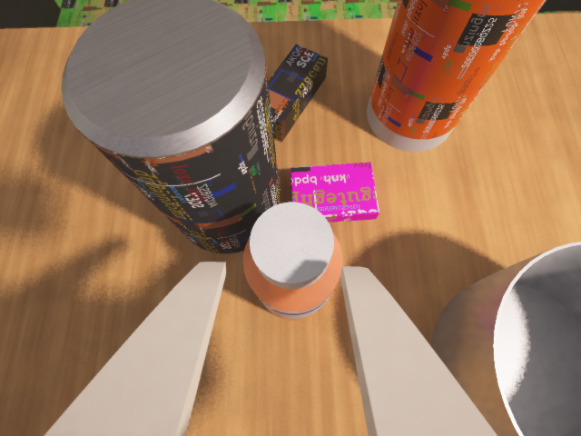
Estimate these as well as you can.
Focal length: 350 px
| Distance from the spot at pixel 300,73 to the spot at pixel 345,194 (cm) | 9.0 centimetres |
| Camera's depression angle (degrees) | 70° |
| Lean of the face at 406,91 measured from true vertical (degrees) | 0° |
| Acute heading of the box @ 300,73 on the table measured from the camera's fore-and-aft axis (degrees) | 33° |
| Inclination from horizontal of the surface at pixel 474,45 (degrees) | 90° |
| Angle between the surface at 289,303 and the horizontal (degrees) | 64° |
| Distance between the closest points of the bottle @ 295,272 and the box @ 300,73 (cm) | 7.5 centimetres |
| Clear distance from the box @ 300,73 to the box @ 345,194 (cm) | 2.6 centimetres |
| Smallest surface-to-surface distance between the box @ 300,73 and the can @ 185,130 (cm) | 2.3 centimetres |
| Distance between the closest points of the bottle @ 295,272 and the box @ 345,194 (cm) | 1.5 centimetres |
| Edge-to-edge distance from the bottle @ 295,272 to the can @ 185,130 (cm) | 1.0 centimetres |
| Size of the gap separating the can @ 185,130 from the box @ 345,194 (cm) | 0.7 centimetres |
